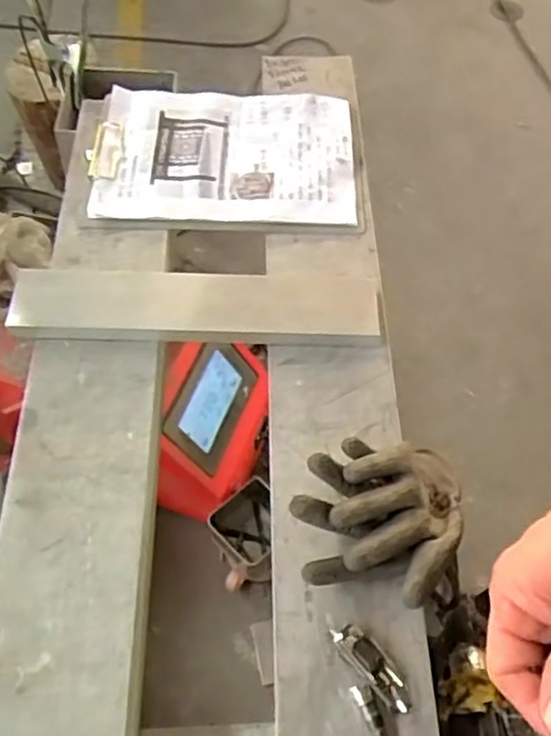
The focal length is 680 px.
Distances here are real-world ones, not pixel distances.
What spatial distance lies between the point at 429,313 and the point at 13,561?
42.88 inches

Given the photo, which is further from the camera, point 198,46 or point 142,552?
point 198,46

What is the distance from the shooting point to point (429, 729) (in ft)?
1.627

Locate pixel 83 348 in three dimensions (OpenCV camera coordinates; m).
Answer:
(-0.188, -0.020, 0.668)

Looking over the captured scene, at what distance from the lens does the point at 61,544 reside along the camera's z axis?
0.570 metres

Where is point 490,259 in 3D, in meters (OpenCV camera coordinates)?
(0.485, -0.244, 1.519)

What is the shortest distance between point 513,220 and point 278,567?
124.3 cm

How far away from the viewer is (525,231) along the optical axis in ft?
5.088

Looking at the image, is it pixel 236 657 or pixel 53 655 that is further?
pixel 236 657

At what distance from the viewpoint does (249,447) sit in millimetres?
1235

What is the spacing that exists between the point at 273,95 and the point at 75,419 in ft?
1.559

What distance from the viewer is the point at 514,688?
0.292 meters

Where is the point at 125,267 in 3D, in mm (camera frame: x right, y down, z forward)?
(-156, -104, 709)

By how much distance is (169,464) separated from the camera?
1.072 meters

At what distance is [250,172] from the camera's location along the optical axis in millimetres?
789

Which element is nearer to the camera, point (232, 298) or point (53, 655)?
point (53, 655)

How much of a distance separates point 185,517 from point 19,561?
68.3 cm

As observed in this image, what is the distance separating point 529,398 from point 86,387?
1.041 metres

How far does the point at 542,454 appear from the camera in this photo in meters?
1.330

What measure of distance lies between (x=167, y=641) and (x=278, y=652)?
709 millimetres

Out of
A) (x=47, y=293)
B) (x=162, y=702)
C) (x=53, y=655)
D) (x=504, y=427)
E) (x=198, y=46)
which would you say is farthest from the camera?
(x=198, y=46)

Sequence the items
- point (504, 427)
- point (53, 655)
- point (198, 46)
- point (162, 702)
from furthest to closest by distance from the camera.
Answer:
1. point (198, 46)
2. point (504, 427)
3. point (162, 702)
4. point (53, 655)

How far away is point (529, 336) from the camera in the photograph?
1.468 meters
